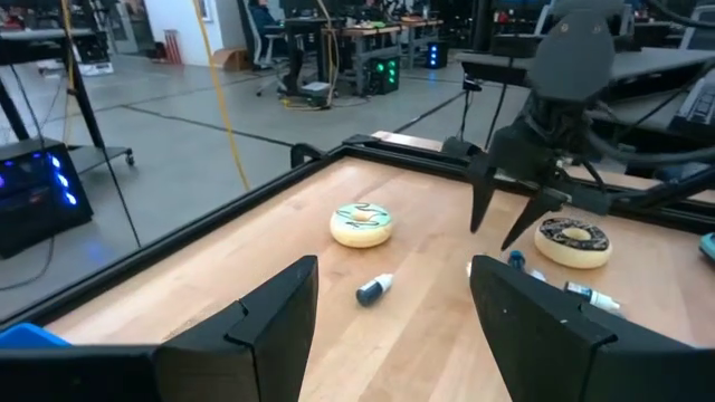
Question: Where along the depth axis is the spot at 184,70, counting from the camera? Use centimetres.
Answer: about 576.8 cm

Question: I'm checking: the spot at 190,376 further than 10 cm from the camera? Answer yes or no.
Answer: no

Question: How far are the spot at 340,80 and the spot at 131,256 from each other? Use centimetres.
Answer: about 460.2 cm

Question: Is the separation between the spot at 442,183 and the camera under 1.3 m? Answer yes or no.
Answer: yes

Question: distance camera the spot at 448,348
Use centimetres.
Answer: about 32.4 cm

